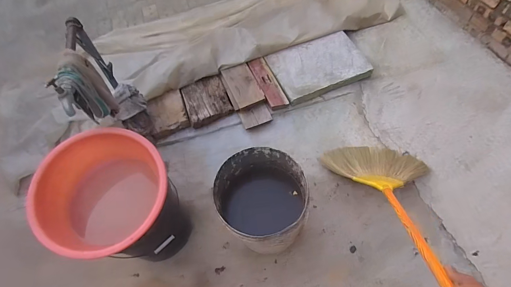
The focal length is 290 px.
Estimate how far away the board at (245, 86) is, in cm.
137.7
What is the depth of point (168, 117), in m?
1.323
